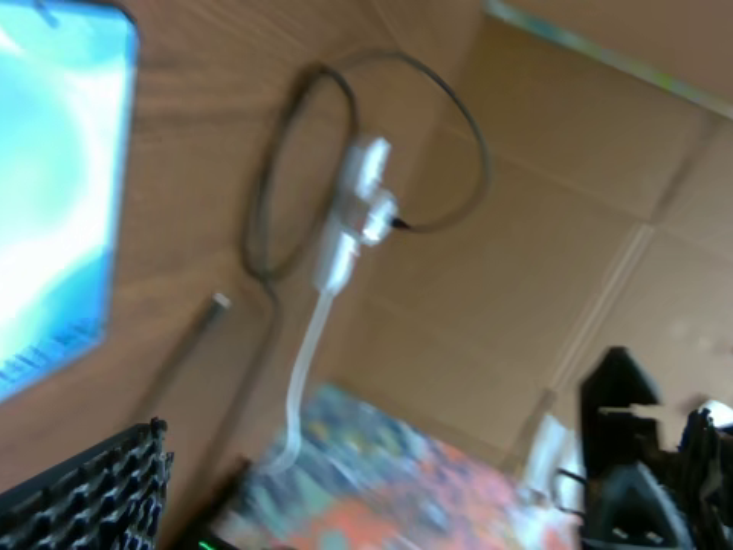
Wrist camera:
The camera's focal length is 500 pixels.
Query: Check the distance from my fingertips to the phone.
Result: 6.6 inches
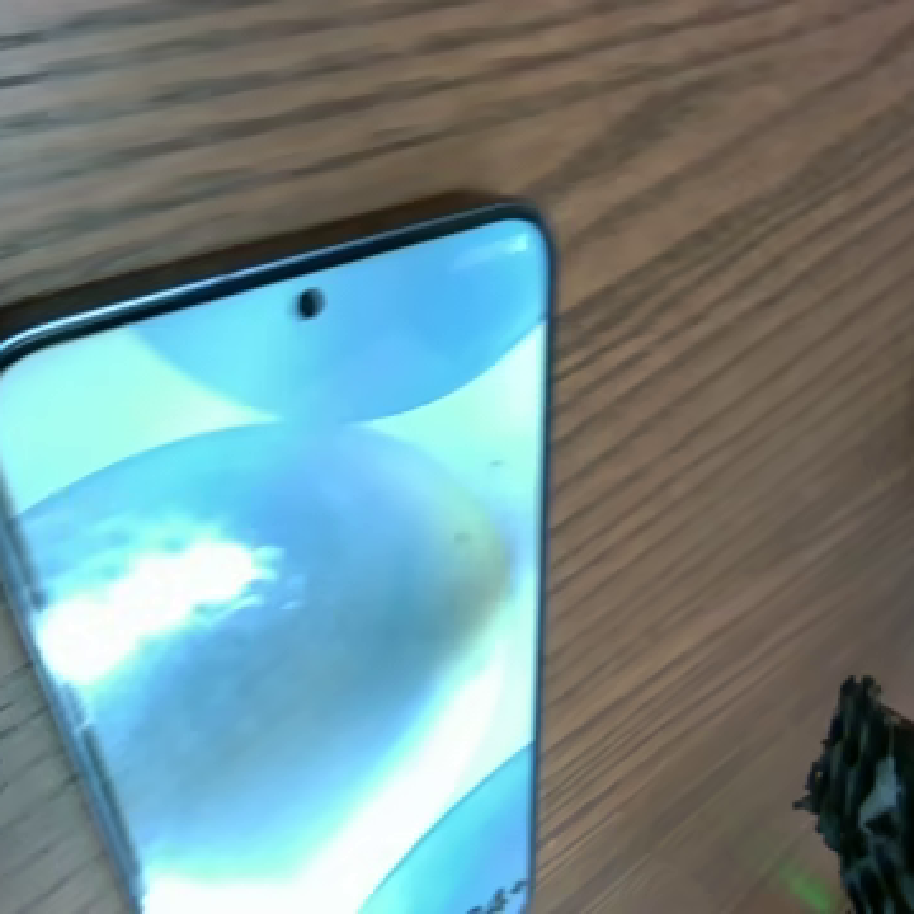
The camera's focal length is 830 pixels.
Query: Check the distance from my fingertips to the phone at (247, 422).
Result: 1.6 inches
